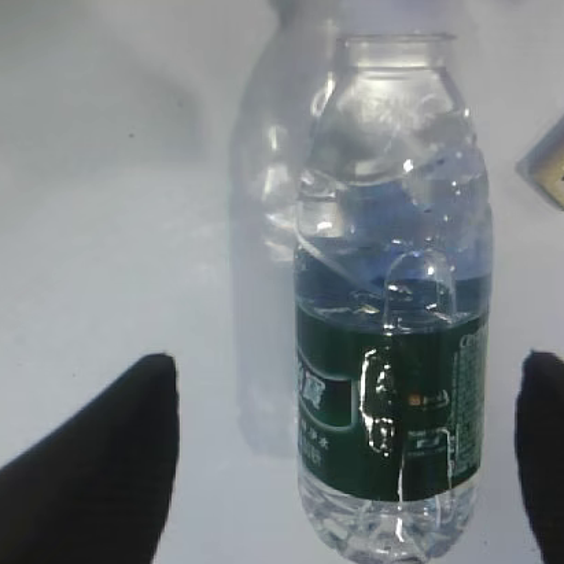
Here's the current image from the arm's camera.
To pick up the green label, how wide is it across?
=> Around 5.5 cm across.
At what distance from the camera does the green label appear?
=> Its depth is about 19.0 cm.
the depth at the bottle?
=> The depth is 18.8 cm.
